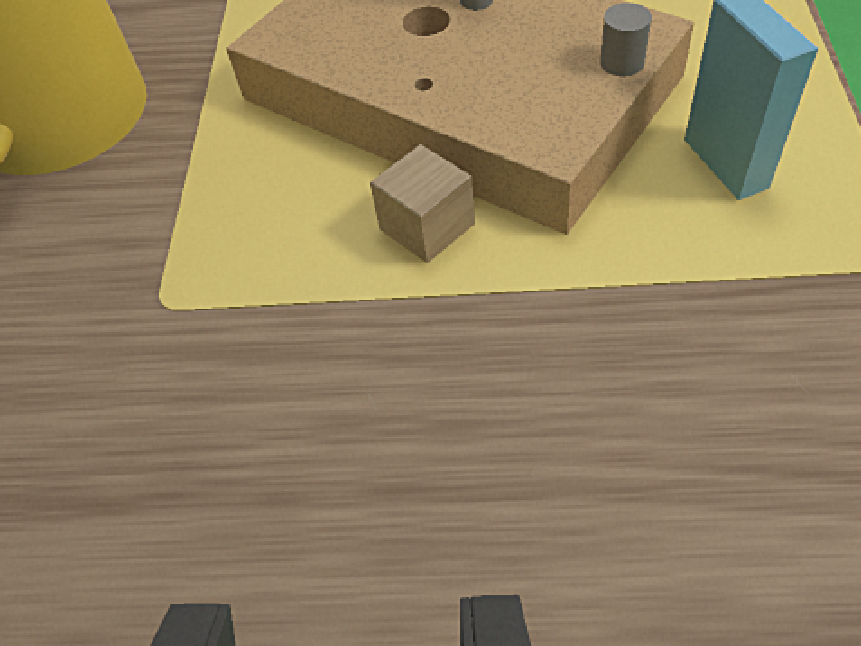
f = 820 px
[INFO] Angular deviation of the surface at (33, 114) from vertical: 0°
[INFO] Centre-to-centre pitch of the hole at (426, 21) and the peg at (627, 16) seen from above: 0.095 m
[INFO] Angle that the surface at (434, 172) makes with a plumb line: 90°
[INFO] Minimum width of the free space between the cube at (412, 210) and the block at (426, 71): 0.009 m
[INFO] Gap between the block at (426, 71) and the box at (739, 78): 0.019 m
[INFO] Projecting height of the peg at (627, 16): 0.022 m
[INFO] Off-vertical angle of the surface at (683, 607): 90°
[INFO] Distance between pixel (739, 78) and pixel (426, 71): 0.133 m
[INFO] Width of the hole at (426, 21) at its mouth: 0.023 m
